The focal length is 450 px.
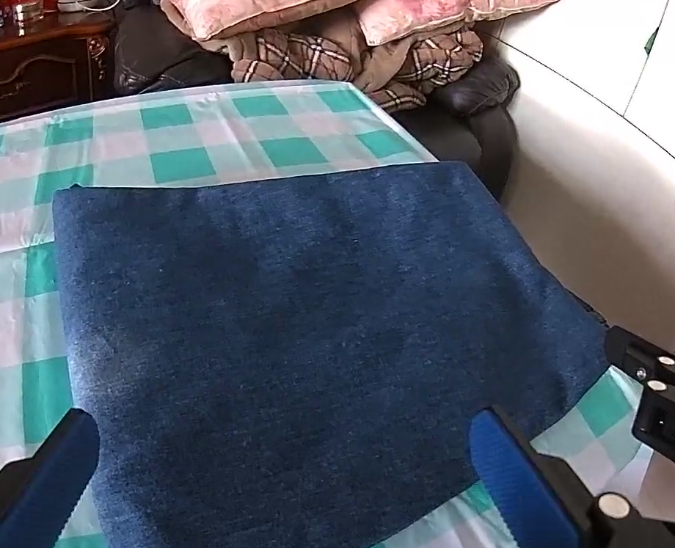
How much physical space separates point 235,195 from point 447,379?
19.1cm

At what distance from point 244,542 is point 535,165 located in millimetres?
1125

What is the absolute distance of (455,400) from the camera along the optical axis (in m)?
0.232

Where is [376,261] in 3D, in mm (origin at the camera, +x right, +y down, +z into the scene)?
(27, -9, 306)

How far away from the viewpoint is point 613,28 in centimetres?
74.9

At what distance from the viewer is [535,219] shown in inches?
43.29

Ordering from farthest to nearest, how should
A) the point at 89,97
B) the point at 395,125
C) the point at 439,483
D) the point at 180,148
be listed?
1. the point at 89,97
2. the point at 395,125
3. the point at 180,148
4. the point at 439,483

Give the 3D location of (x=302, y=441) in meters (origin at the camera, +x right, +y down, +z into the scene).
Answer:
(-0.015, 0.078, 0.200)

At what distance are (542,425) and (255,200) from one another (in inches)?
9.46

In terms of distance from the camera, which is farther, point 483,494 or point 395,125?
point 395,125

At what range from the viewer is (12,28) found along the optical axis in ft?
2.665

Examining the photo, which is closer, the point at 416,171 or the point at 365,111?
the point at 416,171

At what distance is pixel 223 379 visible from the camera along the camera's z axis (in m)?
0.216

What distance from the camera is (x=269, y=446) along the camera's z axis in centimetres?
19.4

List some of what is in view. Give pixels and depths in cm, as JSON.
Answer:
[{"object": "dark wooden nightstand", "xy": [3, 75], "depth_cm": 79.2}]

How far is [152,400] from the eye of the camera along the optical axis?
0.197 meters

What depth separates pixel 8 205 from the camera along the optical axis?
0.323 m

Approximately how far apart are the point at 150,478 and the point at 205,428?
1.42 inches
